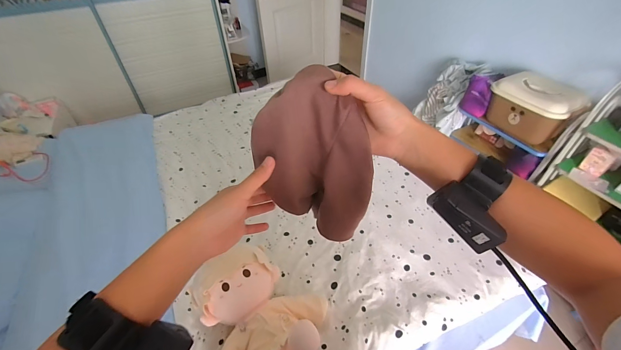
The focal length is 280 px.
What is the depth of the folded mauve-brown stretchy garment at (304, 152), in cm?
33.4
